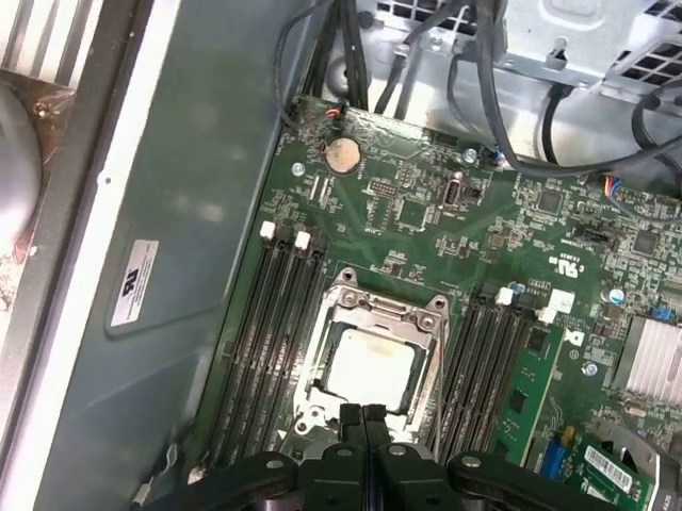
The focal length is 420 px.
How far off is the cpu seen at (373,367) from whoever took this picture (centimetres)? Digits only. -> 23.9
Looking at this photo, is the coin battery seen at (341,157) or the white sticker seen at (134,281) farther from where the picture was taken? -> coin battery
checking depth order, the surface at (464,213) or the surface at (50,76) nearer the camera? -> surface at (464,213)
